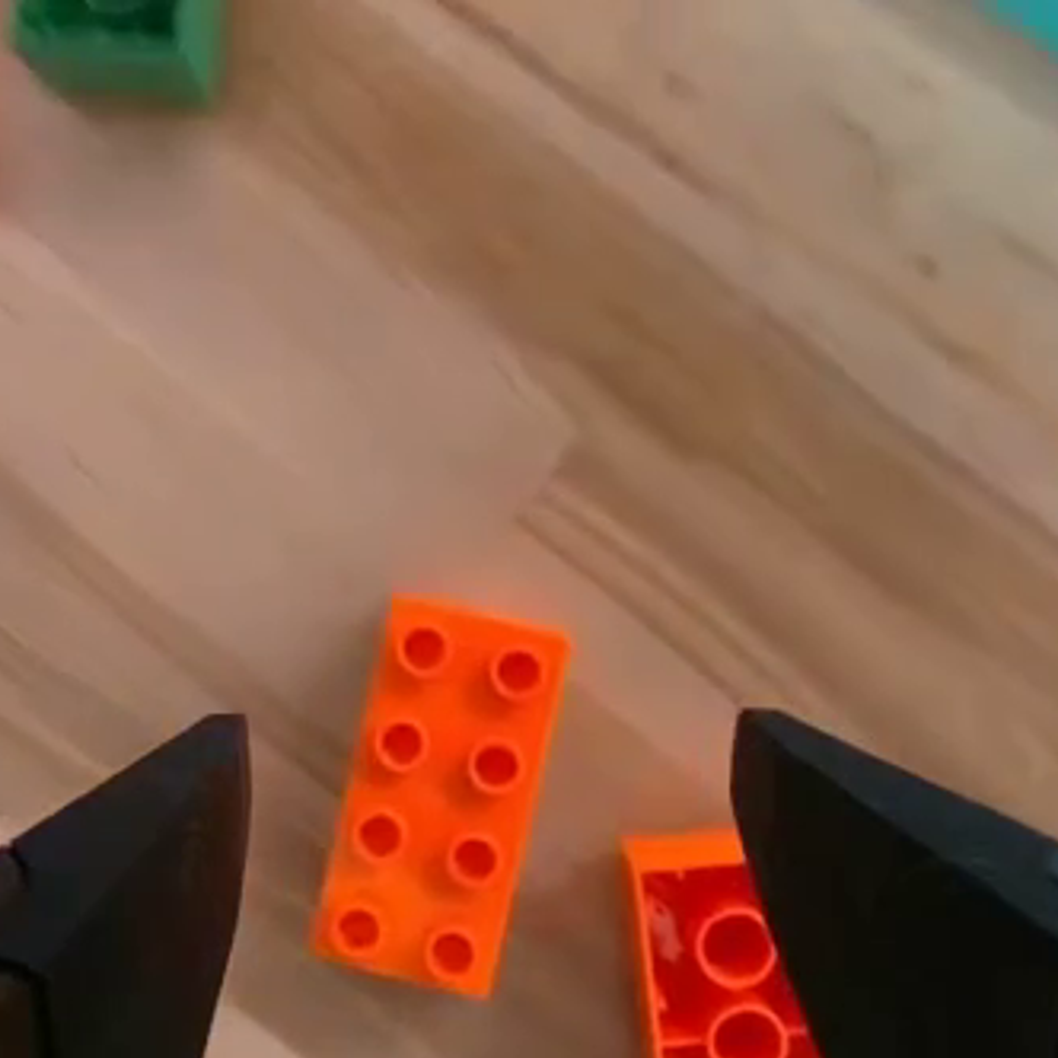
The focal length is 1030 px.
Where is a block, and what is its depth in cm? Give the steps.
Pixel: (444, 795)
Opposite edges: (397, 980), (483, 614)
Size in the image = √((483 - 397)² + (980 - 614)²) = 376 px
Actual size ≈ 6.4 cm
Distance = focal length × actual size / size in the image = 1030 × 6.4 / 376 = 17.5 cm
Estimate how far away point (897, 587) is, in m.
0.193
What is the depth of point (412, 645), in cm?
17.8
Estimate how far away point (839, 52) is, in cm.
19.4
